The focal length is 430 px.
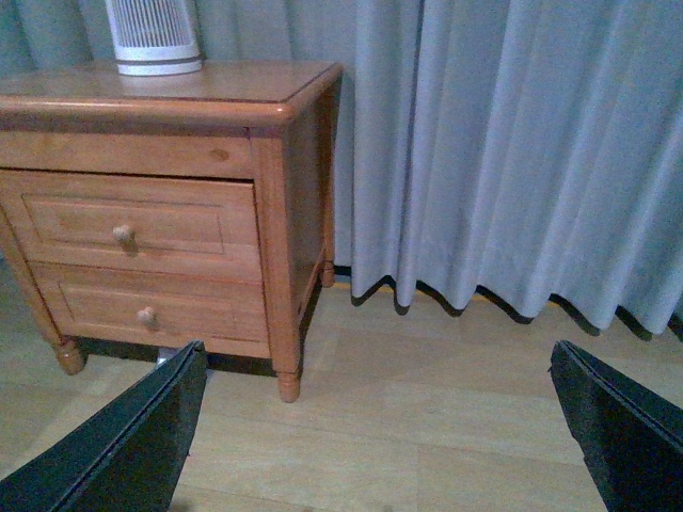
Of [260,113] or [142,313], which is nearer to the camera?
[260,113]

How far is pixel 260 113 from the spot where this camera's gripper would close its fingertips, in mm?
407

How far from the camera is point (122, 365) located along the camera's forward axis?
32.73 inches

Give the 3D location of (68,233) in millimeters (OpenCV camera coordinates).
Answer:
(-385, -40, 595)

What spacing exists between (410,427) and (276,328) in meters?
0.290

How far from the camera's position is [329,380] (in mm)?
804

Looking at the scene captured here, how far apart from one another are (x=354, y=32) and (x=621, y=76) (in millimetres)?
440

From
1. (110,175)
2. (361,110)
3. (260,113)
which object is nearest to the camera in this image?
(260,113)

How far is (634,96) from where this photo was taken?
68.7 cm

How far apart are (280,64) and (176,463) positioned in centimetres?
75.9

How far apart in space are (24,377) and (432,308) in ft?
2.782

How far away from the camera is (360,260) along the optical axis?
931 millimetres

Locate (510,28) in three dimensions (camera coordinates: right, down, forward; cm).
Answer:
(26.2, -36.1, 65.2)

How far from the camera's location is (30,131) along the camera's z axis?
51.2 cm

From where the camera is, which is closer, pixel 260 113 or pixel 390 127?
pixel 260 113

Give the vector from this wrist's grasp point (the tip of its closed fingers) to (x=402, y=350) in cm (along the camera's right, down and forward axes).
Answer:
(11.8, 16.1, 77.4)

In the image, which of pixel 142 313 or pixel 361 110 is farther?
pixel 361 110

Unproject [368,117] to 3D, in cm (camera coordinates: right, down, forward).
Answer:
(4.9, -26.0, 76.9)

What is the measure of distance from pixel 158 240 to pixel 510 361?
0.685 metres

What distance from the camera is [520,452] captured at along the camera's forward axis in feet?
2.206

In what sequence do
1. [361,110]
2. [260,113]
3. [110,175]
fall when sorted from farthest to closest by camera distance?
1. [361,110]
2. [110,175]
3. [260,113]

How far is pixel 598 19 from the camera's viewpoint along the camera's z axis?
63.7 centimetres

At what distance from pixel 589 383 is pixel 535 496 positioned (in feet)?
2.156

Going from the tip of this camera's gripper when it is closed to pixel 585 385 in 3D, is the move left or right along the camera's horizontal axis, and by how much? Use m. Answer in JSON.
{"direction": "right", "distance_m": 0.043}

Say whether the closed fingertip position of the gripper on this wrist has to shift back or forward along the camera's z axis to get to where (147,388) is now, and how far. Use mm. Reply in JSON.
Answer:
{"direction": "back", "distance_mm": 20}

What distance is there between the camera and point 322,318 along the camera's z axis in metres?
0.967

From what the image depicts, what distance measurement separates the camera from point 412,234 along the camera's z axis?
0.878 m
